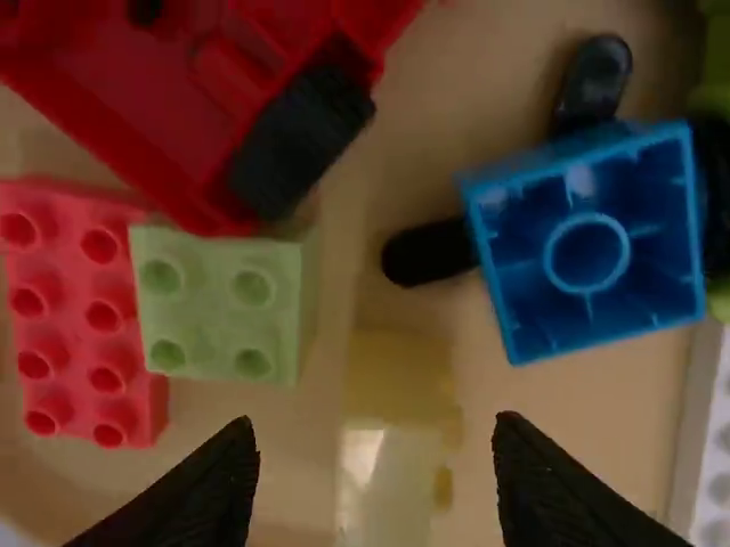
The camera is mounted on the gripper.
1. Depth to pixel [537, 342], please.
Somewhere near 7.9 cm.
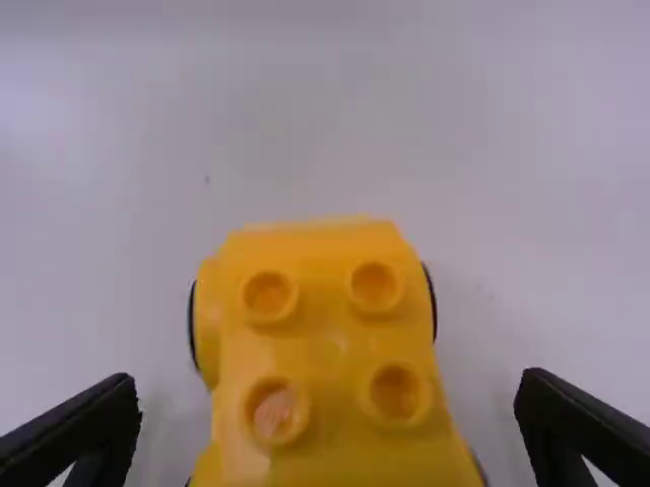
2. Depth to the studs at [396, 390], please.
Somewhere near 6.0 cm.
